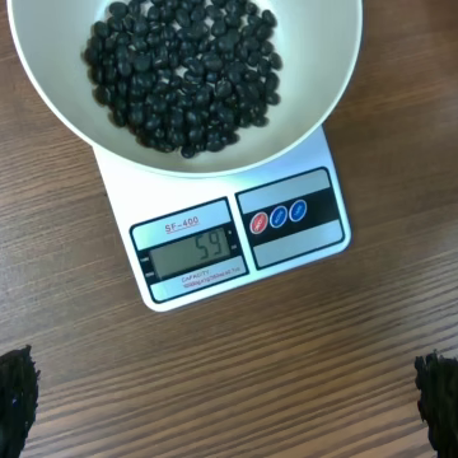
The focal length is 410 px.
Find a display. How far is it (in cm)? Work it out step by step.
Pixel: (178, 256)
Edges: (153, 265), (226, 241)
Size in the image = √((226 − 153)² + (265 − 241)²) = 77 px
Actual size ≈ 5.2 cm
Distance from the camera = focal length × actual size ÷ size in the image = 410 × 5.2 ÷ 77 = 27.7 cm
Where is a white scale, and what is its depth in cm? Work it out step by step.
Pixel: (220, 230)
Edges: (121, 233), (333, 165)
Size in the image = √((333 − 121)² + (233 − 165)²) = 223 px
Actual size ≈ 15.1 cm
Distance from the camera = focal length × actual size ÷ size in the image = 410 × 15.1 ÷ 223 = 27.8 cm
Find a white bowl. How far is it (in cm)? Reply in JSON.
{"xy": [317, 37], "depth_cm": 23.8}
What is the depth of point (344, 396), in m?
0.312
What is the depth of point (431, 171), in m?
0.322
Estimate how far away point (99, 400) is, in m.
0.288
